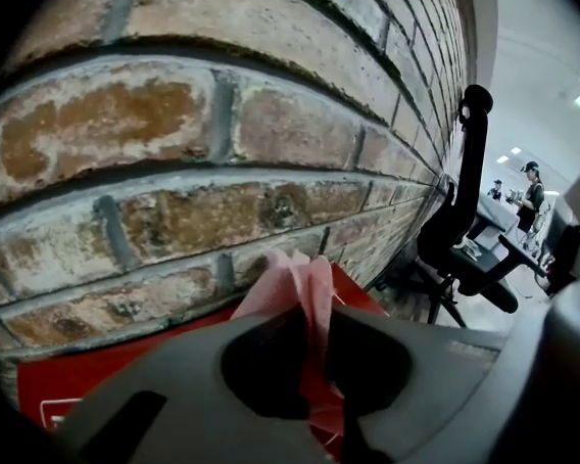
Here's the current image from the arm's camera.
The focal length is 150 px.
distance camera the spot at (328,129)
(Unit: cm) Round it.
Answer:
Around 10 cm.
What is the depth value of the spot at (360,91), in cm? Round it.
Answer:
Depth: 9 cm.
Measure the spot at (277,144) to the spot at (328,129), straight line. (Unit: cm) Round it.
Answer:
Roughly 5 cm in a straight line.
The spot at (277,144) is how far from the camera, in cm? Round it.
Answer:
Approximately 9 cm.
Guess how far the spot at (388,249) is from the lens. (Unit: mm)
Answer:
Maybe 570 mm.
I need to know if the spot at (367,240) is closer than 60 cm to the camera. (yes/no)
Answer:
yes
